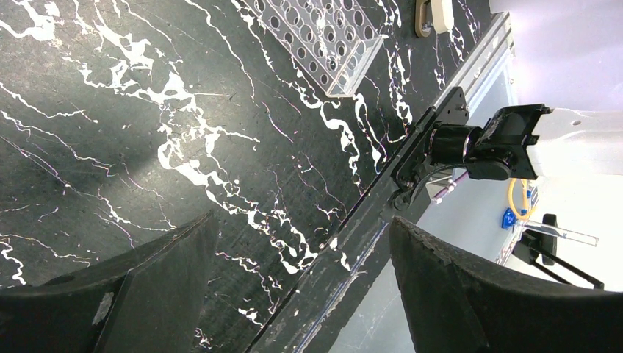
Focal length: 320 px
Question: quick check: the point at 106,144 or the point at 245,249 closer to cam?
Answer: the point at 106,144

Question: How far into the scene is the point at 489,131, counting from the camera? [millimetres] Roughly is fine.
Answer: 391 mm

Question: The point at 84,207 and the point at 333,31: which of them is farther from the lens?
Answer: the point at 333,31

